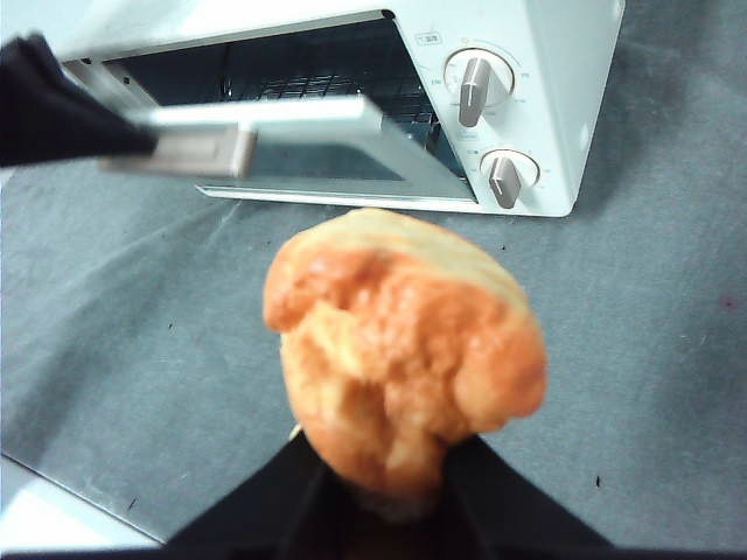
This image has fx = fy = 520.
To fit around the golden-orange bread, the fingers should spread forty-six millimetres.
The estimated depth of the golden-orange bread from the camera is seventy-nine millimetres.
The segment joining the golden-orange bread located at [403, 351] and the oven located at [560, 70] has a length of two hundred forty-nine millimetres.
